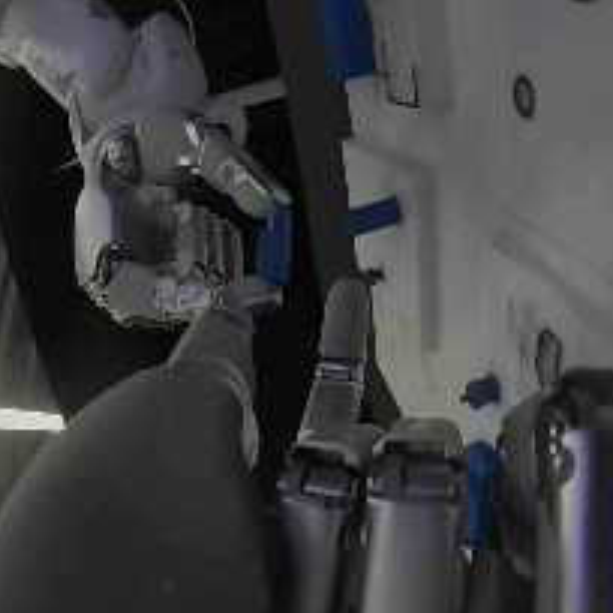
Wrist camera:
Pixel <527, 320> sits 17 cm from the camera.
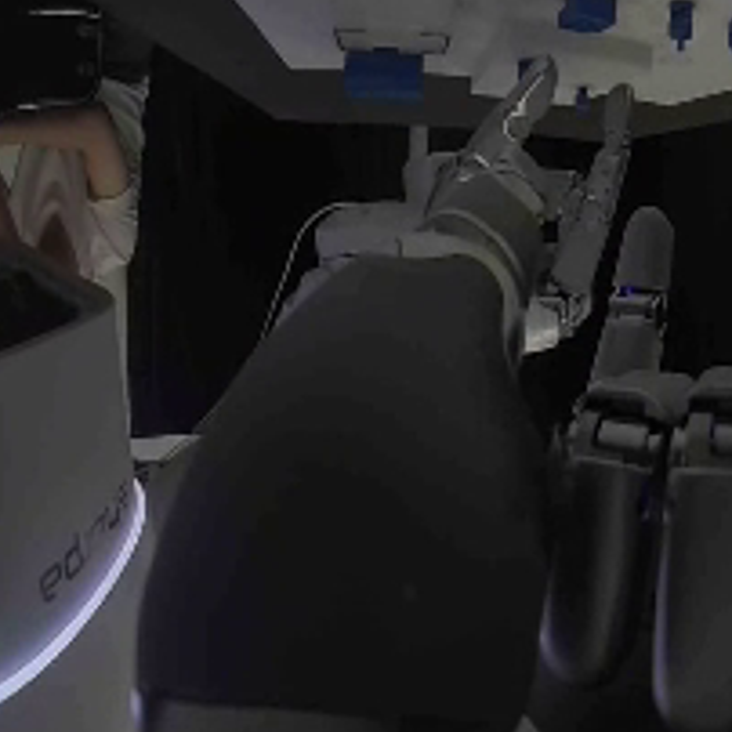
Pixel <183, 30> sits 32 cm from the camera.
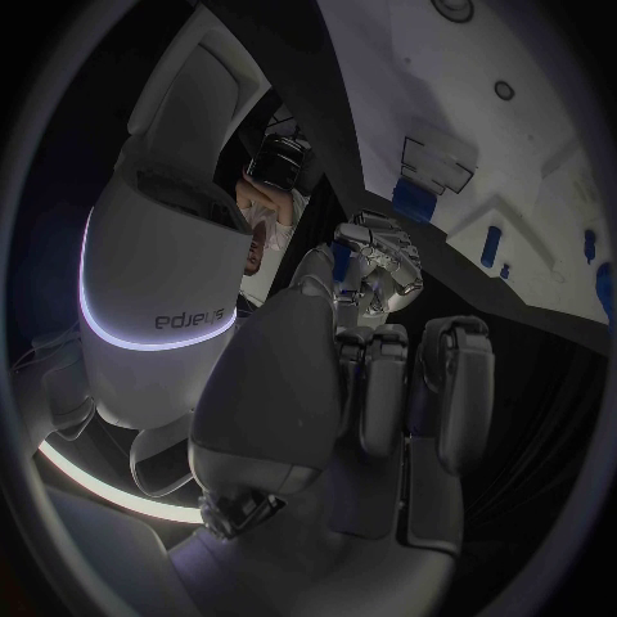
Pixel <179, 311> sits 17 cm from the camera.
